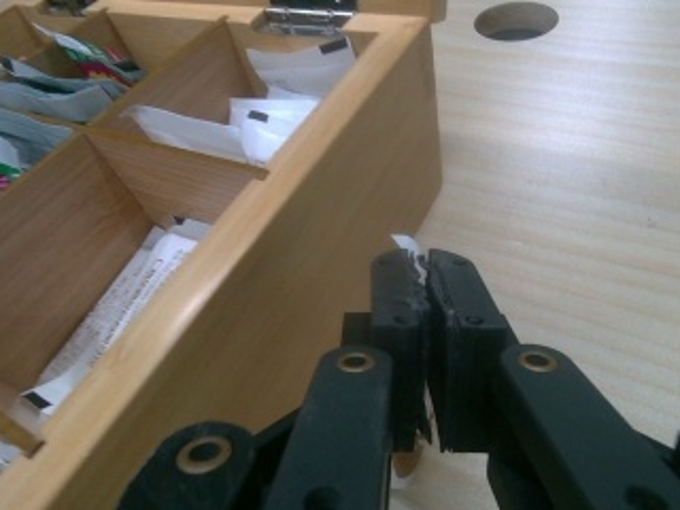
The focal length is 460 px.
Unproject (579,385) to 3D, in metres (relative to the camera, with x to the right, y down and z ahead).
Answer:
(0.033, 0.018, 0.061)

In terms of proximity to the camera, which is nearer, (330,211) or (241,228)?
(241,228)

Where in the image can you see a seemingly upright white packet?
[411, 249]

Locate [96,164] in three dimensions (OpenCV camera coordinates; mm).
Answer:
(-76, -28, 150)

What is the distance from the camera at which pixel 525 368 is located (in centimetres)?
6.6

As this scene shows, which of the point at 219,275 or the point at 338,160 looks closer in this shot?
the point at 219,275

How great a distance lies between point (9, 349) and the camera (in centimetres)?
14.3

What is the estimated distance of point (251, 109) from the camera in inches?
7.21

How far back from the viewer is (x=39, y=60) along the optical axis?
19.1cm

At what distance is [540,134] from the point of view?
21.1 centimetres

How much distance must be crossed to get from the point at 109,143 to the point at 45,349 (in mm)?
68

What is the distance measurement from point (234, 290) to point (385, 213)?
0.235ft

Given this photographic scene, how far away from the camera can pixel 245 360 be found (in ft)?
0.367

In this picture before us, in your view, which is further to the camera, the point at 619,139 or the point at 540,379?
the point at 619,139

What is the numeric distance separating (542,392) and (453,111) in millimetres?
200

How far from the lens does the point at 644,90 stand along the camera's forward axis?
21.5 cm

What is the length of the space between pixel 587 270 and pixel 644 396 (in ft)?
0.157

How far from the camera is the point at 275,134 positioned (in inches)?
6.70
